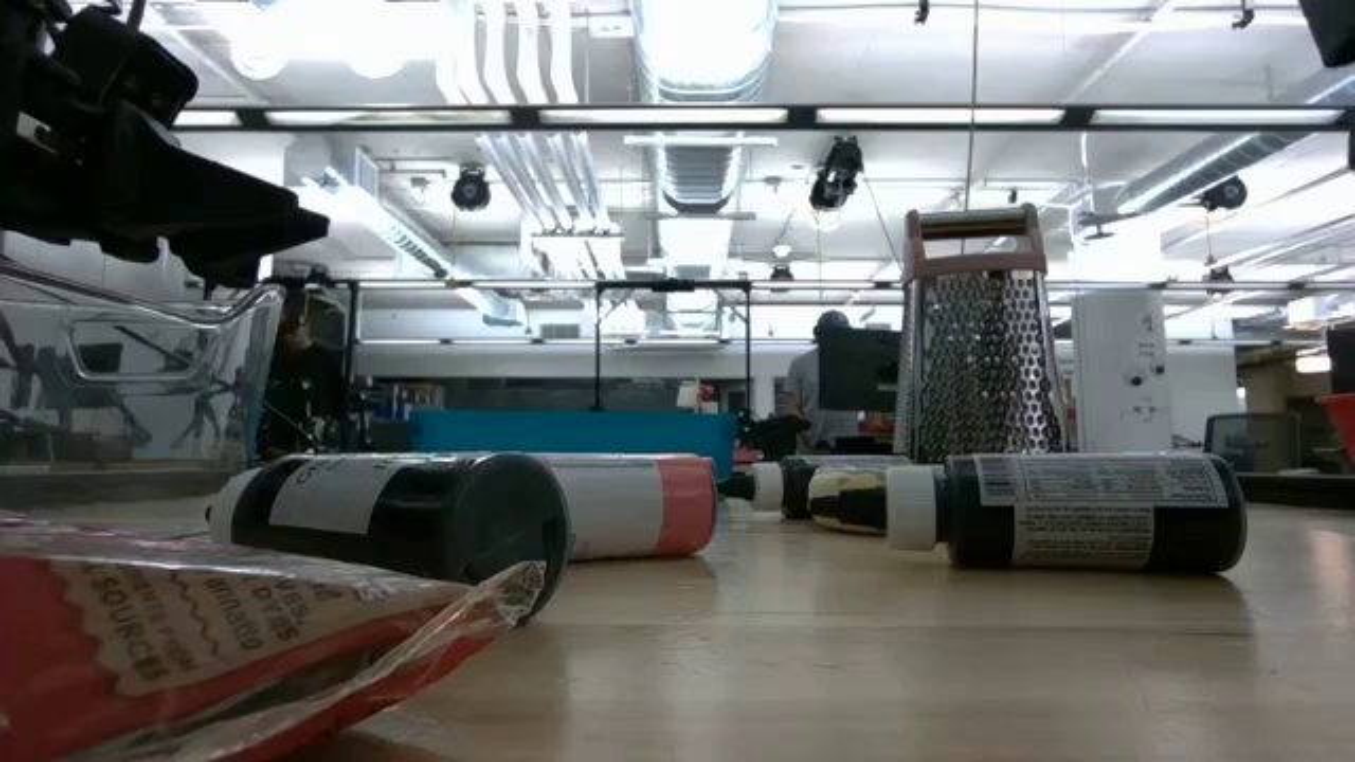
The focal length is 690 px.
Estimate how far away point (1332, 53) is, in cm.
24.2
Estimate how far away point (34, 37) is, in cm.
36.2
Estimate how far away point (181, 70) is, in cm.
37.5
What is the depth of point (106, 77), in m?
0.334
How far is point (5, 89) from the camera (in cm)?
26.4
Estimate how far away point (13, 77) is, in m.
0.266
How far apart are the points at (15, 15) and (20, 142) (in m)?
0.134
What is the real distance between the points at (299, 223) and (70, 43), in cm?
12.4
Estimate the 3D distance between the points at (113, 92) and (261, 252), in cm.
9.7
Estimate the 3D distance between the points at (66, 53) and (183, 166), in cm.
8.6
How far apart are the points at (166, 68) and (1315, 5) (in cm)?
50.9
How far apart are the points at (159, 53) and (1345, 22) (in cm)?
51.2
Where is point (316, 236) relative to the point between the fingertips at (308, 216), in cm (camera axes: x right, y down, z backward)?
-0.4, 0.6, -1.7
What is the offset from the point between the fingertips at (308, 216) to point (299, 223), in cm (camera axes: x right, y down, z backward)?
-1.3, 0.0, -1.7
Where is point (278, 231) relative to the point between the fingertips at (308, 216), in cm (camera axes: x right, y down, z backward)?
-2.5, 0.4, -1.7
